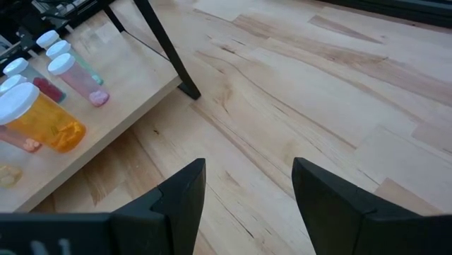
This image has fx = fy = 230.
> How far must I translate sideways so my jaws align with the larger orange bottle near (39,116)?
18.6 centimetres left
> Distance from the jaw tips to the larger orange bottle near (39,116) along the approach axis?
10.7 centimetres
